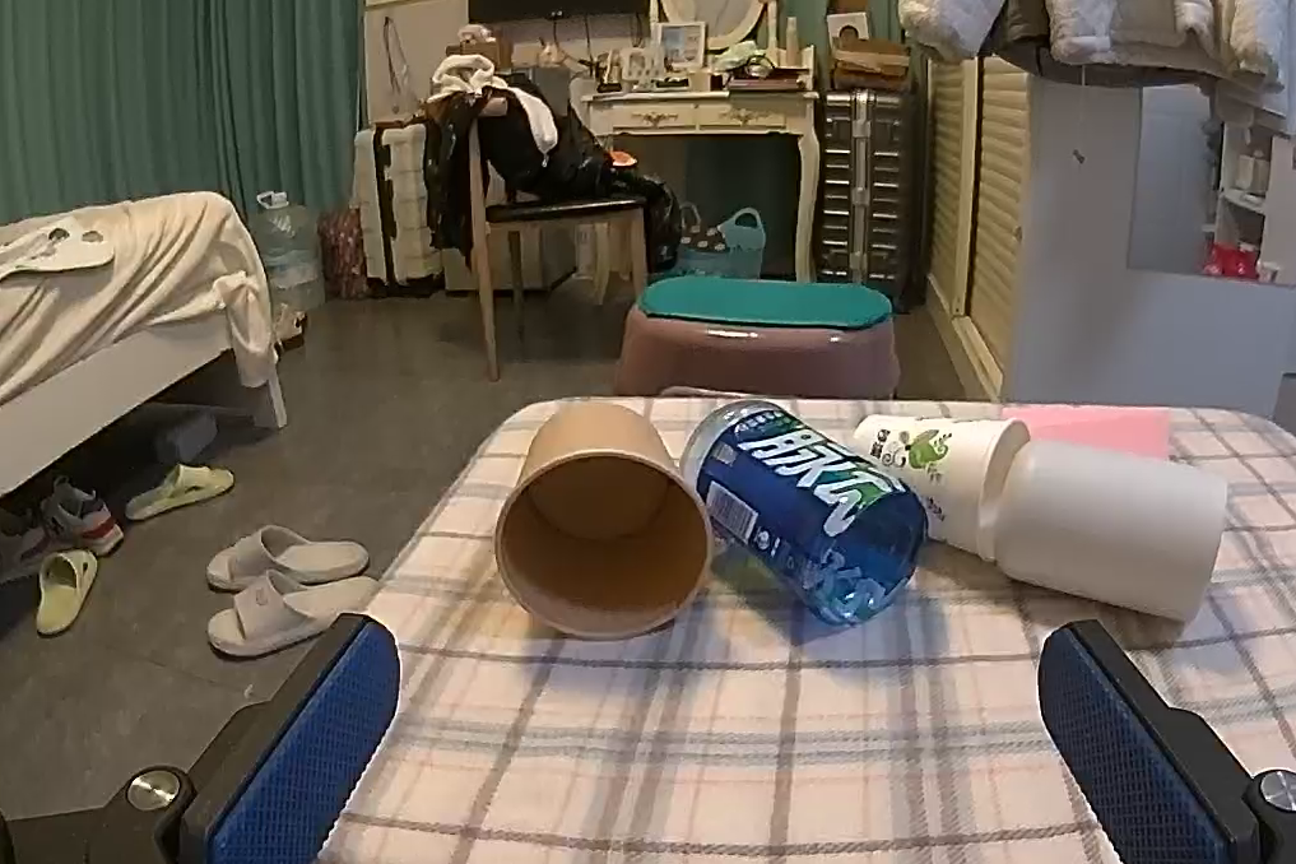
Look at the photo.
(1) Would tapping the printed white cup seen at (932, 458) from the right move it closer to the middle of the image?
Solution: yes
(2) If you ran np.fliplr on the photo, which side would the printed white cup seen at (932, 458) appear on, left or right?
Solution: left
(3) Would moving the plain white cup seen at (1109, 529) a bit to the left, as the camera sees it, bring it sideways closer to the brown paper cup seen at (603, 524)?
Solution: yes
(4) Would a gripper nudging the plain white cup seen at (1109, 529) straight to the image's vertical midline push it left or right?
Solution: left
